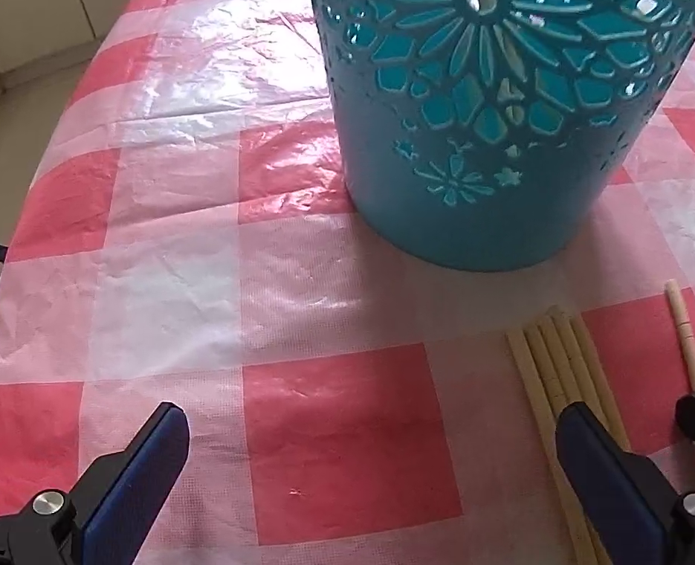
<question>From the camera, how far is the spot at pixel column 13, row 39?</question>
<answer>937 millimetres</answer>
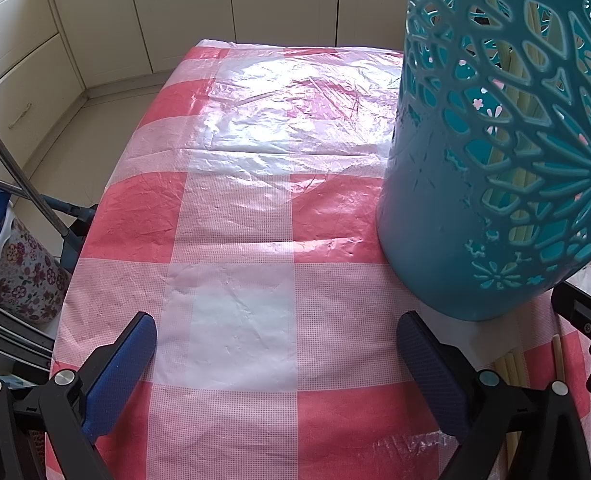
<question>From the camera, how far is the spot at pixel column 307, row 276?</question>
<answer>133 millimetres</answer>
